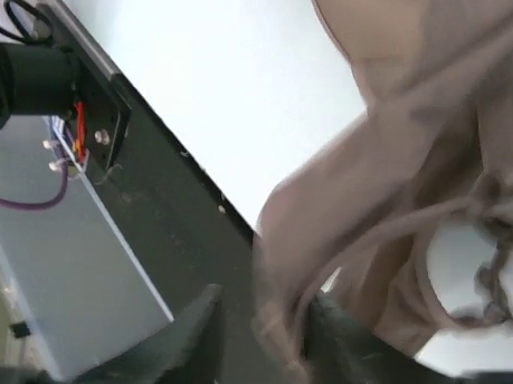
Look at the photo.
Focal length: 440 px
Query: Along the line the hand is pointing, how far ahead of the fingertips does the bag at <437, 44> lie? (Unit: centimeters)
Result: The approach-axis offset between the TCP and the bag at <437, 44> is 5.6 cm.
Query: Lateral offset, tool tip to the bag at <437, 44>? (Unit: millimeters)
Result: The off-center distance of the bag at <437, 44> from the gripper centerline is 59 mm right.
